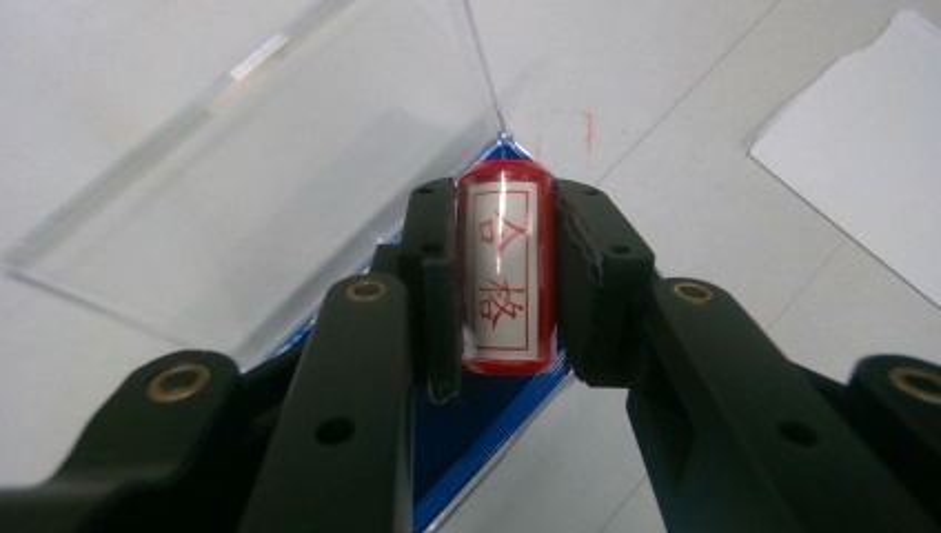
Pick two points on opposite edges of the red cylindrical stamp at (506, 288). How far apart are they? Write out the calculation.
Physical size ≈ 4.4 cm
Endpoints: (506, 161), (506, 374)
Apparent size = 374 − 161 = 213 px
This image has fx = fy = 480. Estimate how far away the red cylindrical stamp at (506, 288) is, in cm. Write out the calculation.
Depth = focal length × physical size ÷ apparent size = 480 × 4.4 ÷ 213 = 9.9 cm
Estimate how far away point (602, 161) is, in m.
0.211
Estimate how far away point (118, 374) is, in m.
0.190
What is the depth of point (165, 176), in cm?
20.7
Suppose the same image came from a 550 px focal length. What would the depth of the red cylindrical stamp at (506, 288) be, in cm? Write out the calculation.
Depth = focal length × physical size ÷ apparent size = 550 × 4.4 ÷ 213 = 11.4 cm
